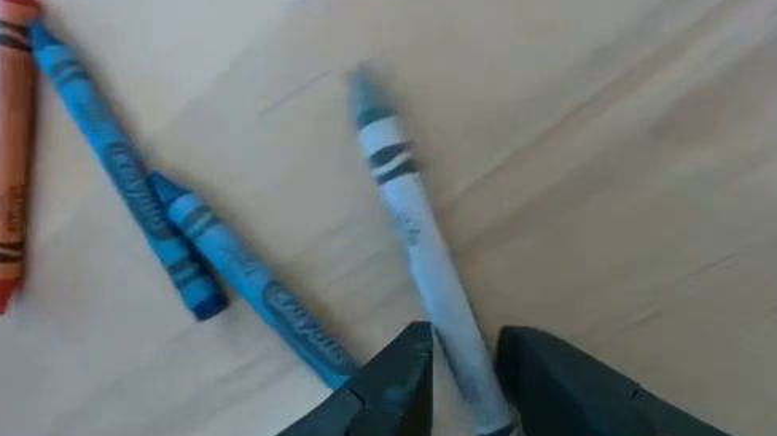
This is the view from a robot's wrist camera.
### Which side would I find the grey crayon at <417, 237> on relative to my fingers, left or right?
left

